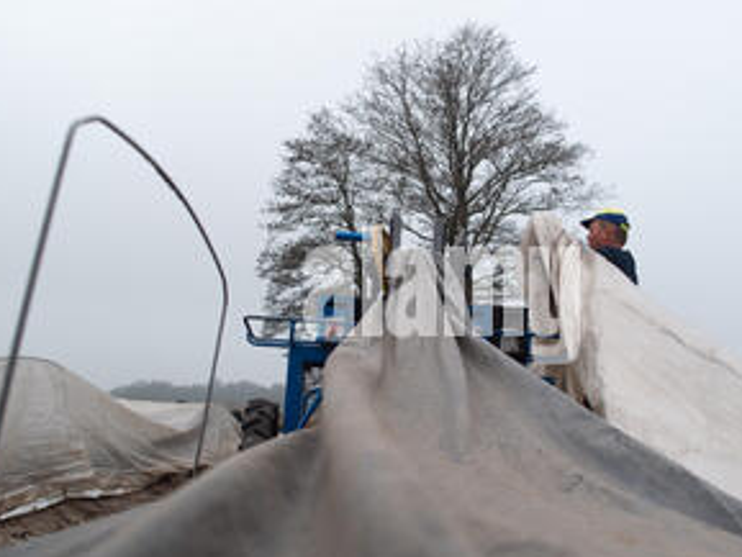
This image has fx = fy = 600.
[request] delta depth the harvest worker at (612, 239) vs the curved metal rod at (29, 301)? (in m)
[reply] ~2.25 m.
[request] What distance is the point at (604, 229) from the camera at? (in m)
[reply] ~3.52 m.
[request] Based on this photo, what's the distance between the harvest worker at (612, 239) and the curved metal rod at (29, 301)? (in m)
[reply] ~2.96 m.
